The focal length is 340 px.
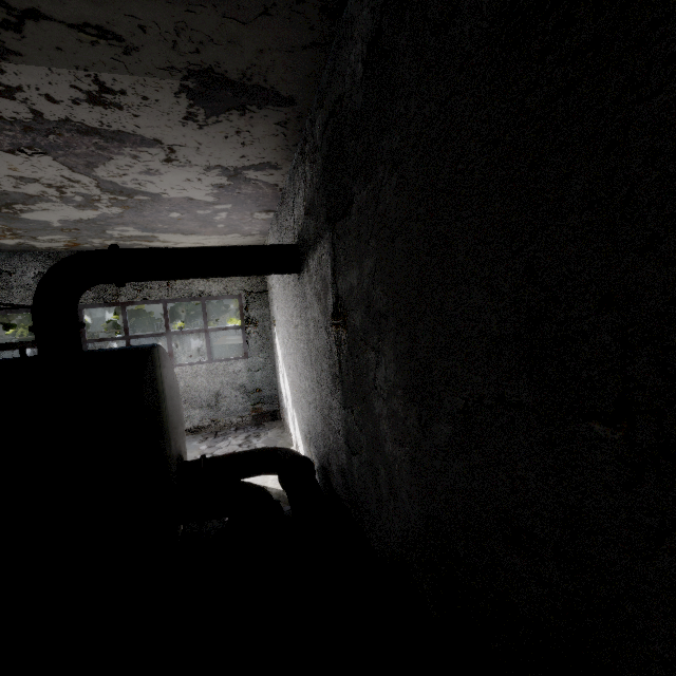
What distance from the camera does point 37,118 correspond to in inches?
177

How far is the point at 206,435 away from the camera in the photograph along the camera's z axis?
12.4 meters

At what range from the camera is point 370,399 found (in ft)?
12.3

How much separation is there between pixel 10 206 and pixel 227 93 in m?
6.34

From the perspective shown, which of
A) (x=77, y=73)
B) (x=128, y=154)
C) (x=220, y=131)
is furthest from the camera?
(x=128, y=154)

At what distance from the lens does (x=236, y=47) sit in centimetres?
362

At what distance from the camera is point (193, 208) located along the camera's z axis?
8.38 meters

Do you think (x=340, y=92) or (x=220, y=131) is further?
(x=220, y=131)

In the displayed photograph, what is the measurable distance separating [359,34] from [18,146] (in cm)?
539

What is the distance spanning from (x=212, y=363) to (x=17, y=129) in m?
8.95

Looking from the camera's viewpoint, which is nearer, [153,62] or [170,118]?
[153,62]

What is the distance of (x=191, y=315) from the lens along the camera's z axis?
4484 cm

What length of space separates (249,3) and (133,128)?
2755 millimetres

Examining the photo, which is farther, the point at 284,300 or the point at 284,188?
the point at 284,300

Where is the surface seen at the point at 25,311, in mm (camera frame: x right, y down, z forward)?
(-10208, -881, 11055)

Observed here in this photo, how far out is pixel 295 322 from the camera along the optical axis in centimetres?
793

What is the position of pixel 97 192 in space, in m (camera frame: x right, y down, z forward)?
(-4.94, -2.99, 6.95)

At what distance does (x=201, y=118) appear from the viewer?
480 cm

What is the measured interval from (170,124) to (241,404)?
10.1 metres

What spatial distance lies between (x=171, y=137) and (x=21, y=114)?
1754 millimetres

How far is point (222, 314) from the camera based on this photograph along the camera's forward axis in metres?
46.0

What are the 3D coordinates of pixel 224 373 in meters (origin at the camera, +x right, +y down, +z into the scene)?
(-4.33, 1.35, 12.88)

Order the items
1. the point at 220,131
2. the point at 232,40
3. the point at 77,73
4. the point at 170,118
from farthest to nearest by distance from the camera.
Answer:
the point at 220,131, the point at 170,118, the point at 77,73, the point at 232,40
